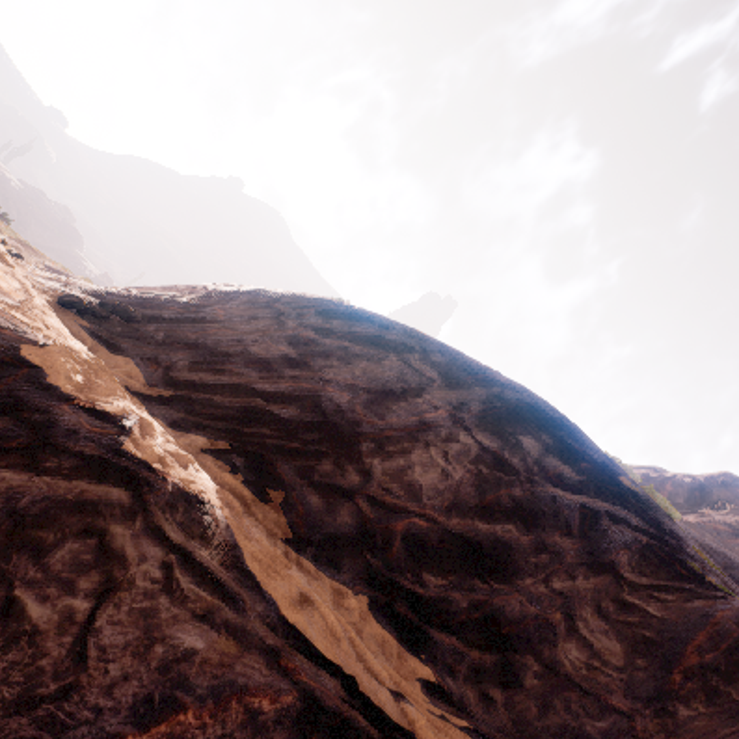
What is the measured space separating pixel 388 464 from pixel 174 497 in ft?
7.79

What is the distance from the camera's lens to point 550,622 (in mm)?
3587

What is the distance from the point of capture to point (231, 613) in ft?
5.79

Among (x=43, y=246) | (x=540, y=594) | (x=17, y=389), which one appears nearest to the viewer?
(x=17, y=389)

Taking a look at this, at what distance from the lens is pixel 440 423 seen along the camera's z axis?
501 centimetres

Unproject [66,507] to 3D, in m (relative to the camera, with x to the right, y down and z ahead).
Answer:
(-0.88, 0.40, 1.76)

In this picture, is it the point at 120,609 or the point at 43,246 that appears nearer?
the point at 120,609

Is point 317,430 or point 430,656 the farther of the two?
point 317,430

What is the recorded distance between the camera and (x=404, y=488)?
411 cm

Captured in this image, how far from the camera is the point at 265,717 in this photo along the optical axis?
157 centimetres

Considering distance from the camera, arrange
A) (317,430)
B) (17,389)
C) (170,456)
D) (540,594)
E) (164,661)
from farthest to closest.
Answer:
(317,430) > (540,594) > (170,456) > (17,389) > (164,661)

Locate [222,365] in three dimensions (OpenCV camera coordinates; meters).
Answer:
(-1.23, -0.02, 5.10)

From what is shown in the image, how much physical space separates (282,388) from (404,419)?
41.7 inches

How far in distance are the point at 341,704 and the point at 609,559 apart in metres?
3.11

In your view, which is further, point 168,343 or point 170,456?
point 168,343

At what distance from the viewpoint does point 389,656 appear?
282 centimetres

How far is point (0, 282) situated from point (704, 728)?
4.22m

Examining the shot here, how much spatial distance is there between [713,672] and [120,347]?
15.4 feet

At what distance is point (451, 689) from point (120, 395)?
2.06 m

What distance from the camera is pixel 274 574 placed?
2.12 metres

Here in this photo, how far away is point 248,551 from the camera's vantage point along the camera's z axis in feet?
6.92

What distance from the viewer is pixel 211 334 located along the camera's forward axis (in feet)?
18.2

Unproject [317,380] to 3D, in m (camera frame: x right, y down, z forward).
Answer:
(-0.45, 0.11, 5.26)
